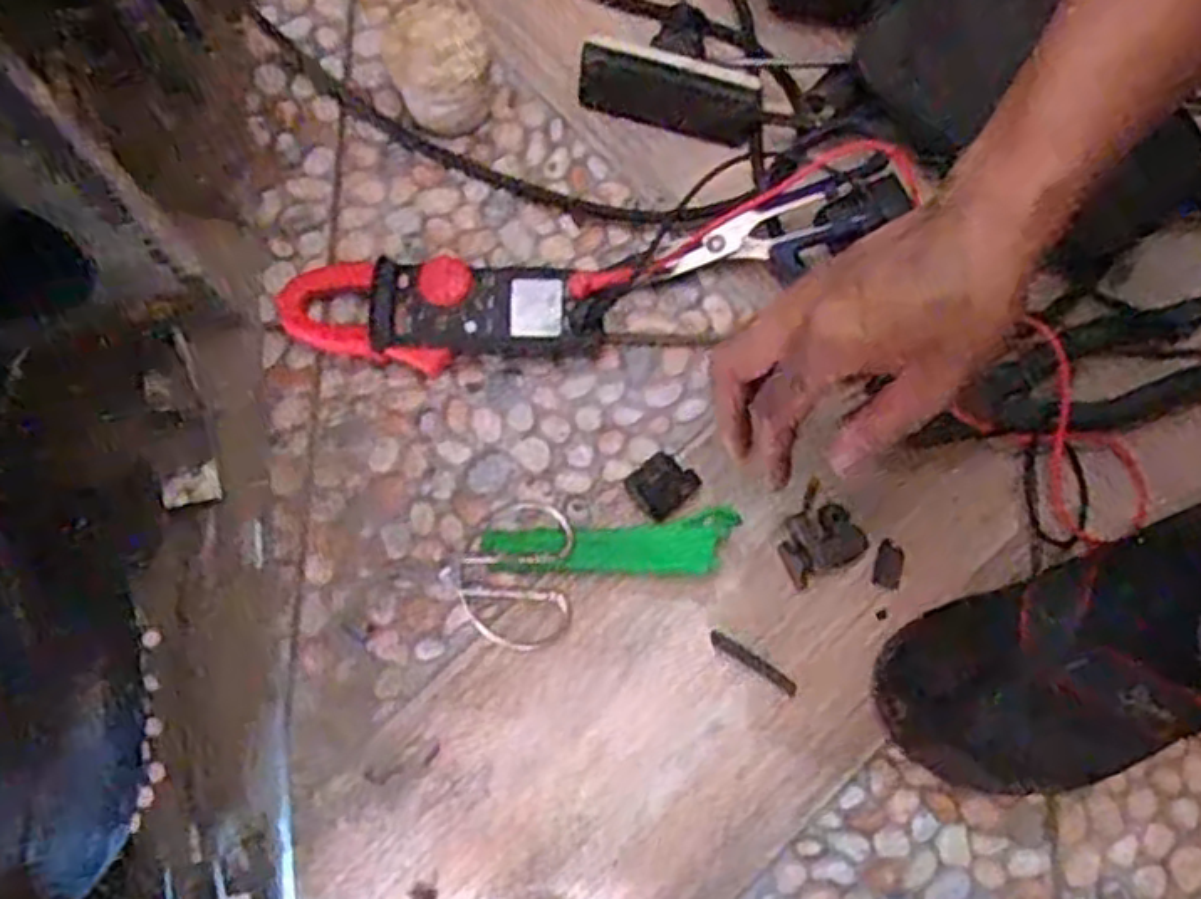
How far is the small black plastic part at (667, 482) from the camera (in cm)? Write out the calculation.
Edges: (640, 511), (692, 468)
Actual span ≈ 3.6 cm
Apparent span = sqrt((692 - 640)^2 + (511 - 468)^2) = 67 px
Focal length ≈ 1030 px
Depth = focal length * actual span / apparent span = 1030 * 3.6 / 67 = 55.3 cm
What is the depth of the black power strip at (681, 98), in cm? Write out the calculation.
Edges: (579, 68), (761, 115)
Actual span ≈ 10.9 cm
Apparent span = sqrt((761 - 579)^2 + (115 - 68)^2) = 188 px
Depth = focal length * actual span / apparent span = 1030 * 10.9 / 188 = 59.7 cm
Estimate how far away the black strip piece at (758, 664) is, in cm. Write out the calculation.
Edges: (709, 633), (796, 690)
Actual span ≈ 5.6 cm
Apparent span = sqrt((796 - 709)^2 + (690 - 633)^2) = 104 px
Depth = focal length * actual span / apparent span = 1030 * 5.6 / 104 = 55.5 cm
